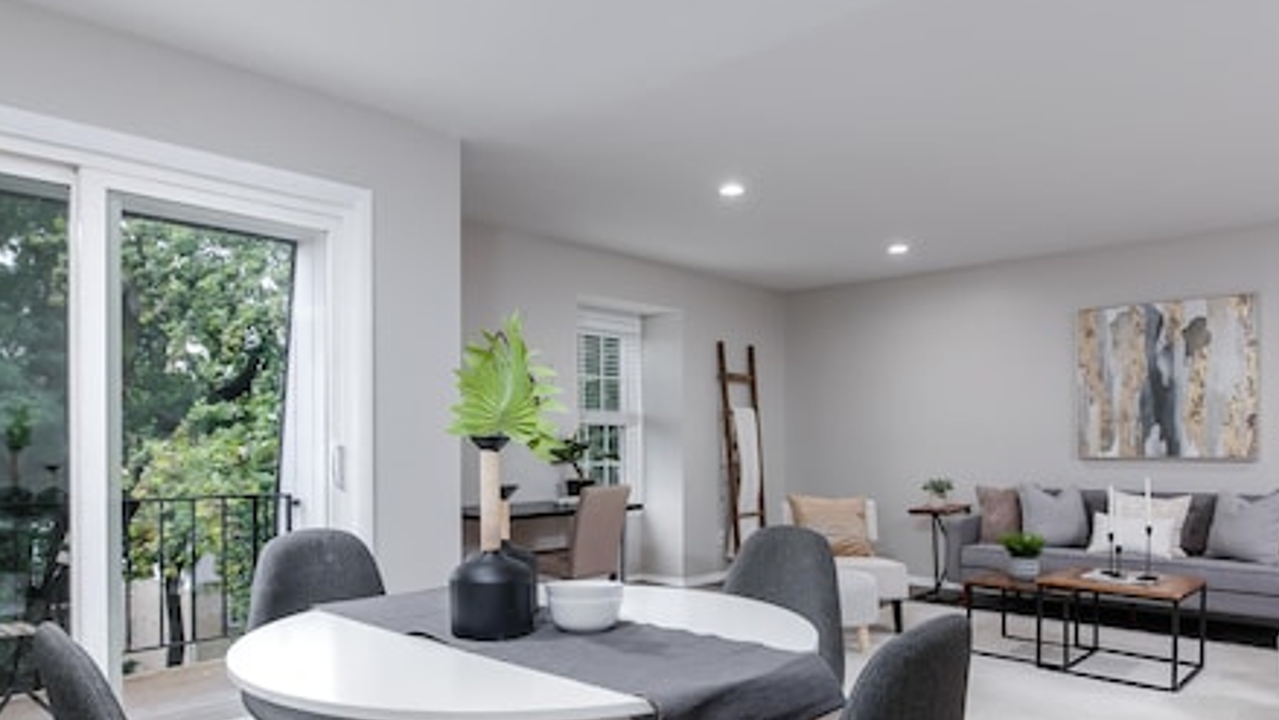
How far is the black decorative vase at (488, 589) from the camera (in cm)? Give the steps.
Opposite edges: (494, 548), (494, 641)
True size ≈ 17.7 cm
Size in pixels = 641 − 548 = 93 px
Focal length ≈ 870 px
Depth = focal length × true size / size in pixels = 870 × 17.7 / 93 = 165.6 cm
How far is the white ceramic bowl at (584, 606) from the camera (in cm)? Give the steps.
Opposite edges: (545, 605), (622, 605)
True size ≈ 15.2 cm
Size in pixels = 622 − 545 = 77 px
Depth = focal length × true size / size in pixels = 870 × 15.2 / 77 = 171.7 cm
